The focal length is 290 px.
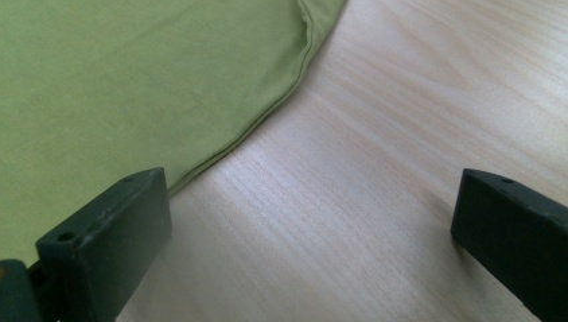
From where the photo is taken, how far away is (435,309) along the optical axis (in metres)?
0.087

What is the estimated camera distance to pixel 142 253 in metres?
0.071

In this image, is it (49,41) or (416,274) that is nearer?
(416,274)

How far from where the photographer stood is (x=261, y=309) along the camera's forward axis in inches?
3.40

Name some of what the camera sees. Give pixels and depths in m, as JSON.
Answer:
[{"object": "hem", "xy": [237, 140], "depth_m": 0.112}]

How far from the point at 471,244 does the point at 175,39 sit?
0.141 metres

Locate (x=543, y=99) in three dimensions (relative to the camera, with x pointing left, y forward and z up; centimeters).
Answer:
(-10.9, 12.2, 2.6)

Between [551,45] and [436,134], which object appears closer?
[436,134]

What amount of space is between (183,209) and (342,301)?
0.194 ft

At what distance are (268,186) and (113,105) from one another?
7.3 cm

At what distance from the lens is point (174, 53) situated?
0.133 m

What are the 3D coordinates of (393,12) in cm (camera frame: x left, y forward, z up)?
(-5.5, 14.6, 7.5)

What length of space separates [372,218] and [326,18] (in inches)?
3.80

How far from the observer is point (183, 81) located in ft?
0.410

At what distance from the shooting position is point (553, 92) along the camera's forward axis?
0.124 metres

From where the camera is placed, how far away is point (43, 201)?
0.331ft

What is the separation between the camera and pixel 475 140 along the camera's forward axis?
11.3 cm

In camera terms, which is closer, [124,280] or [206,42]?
[124,280]
